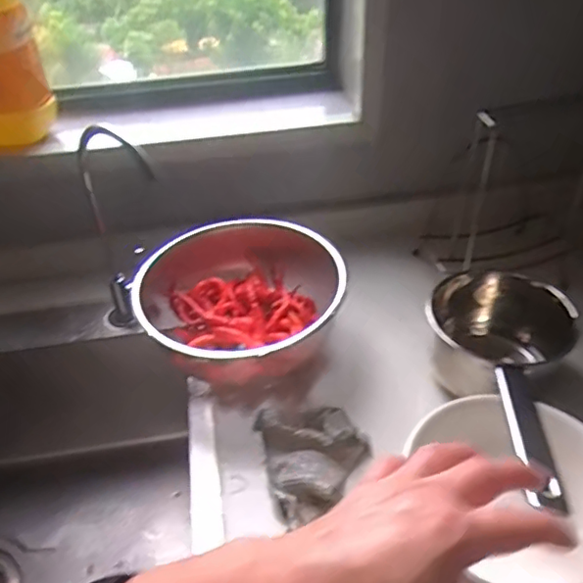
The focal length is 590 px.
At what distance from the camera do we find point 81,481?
737 millimetres

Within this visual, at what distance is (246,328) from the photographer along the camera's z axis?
60.8 centimetres

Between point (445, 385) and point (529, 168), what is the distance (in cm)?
32.2

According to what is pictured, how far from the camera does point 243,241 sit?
663mm

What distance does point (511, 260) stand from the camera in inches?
27.30

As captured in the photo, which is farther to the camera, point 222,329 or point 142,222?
point 142,222

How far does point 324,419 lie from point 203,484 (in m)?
0.124

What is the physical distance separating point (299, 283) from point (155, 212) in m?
0.191

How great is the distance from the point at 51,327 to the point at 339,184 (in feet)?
1.308

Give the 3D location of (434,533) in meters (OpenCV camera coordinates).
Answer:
(0.058, 0.099, 0.244)

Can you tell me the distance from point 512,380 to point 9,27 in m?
0.575

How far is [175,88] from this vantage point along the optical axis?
0.708m

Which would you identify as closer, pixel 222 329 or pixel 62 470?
pixel 222 329

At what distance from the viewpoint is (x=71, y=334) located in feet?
2.158

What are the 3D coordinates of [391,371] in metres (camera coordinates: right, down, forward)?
(0.105, 0.084, 0.625)

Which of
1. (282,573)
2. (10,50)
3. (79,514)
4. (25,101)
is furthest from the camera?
(79,514)

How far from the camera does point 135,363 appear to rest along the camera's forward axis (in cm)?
72.1

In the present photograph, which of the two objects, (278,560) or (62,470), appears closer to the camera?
(278,560)

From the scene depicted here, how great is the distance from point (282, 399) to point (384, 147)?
336 millimetres

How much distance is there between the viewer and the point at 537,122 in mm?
705

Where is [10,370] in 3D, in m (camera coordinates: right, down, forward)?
(-0.326, 0.092, 0.681)

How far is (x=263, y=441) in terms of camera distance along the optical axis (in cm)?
54.9

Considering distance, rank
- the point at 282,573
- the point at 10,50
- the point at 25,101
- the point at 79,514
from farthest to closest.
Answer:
the point at 79,514 → the point at 25,101 → the point at 10,50 → the point at 282,573
